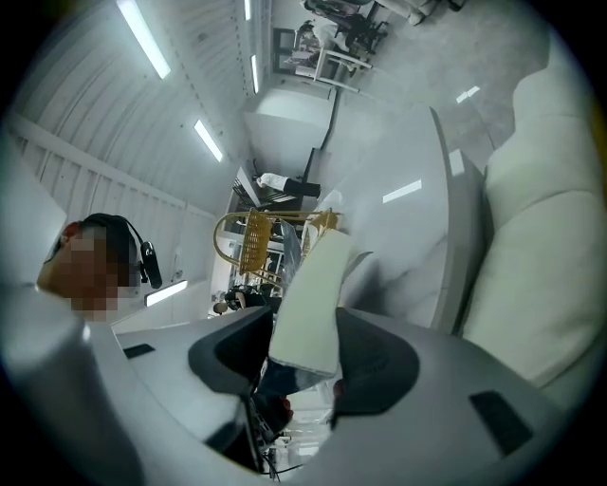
From pixel (294, 149), how far is pixel (412, 202)? Answer in centimeters. Return JSON. -> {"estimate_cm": 535.7}
Does pixel (188, 252) fall at a range of less than 100 centimeters from the camera? Return JSON. -> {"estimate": false}
Where along the depth axis is pixel (394, 226), counting from the camera? Answer in centimeters. Return JSON. -> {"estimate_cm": 18.3}
